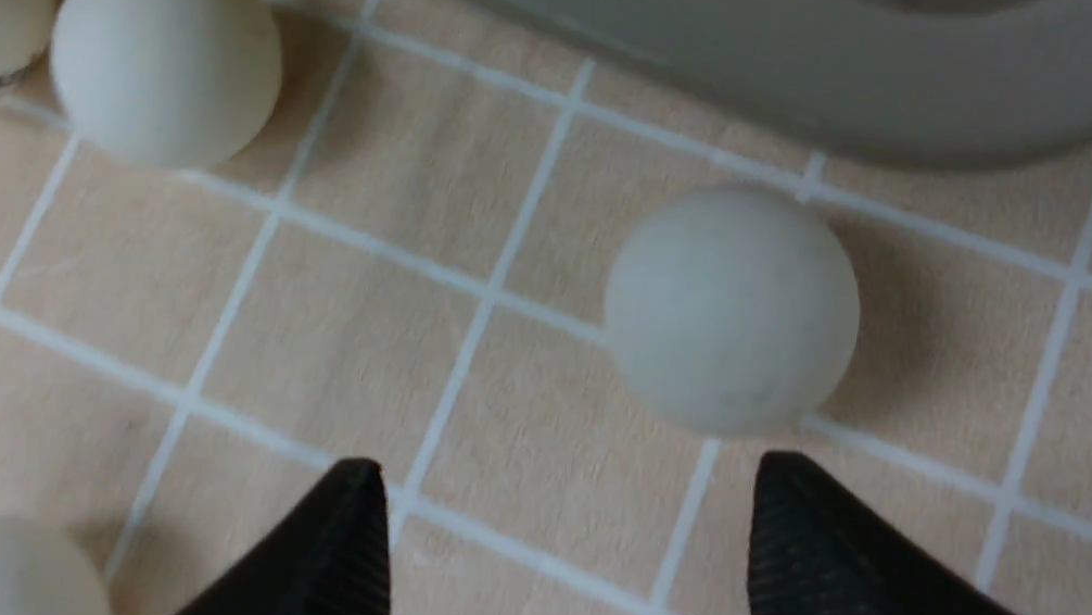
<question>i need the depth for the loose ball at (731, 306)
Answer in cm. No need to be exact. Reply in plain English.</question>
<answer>The loose ball at (731, 306) sits about 14 centimeters away.</answer>
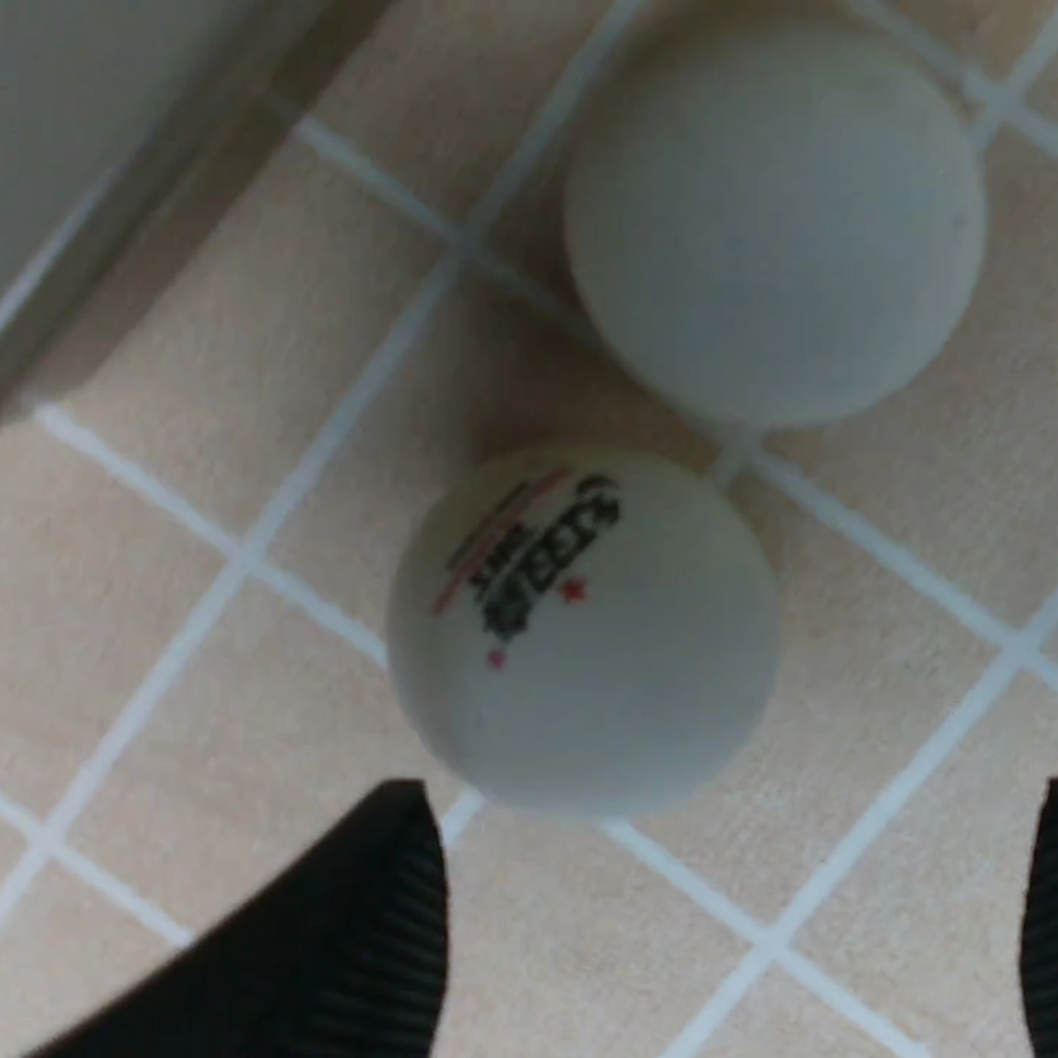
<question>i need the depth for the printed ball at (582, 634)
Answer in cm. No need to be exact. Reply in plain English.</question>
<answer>The printed ball at (582, 634) sits about 12 centimeters away.</answer>
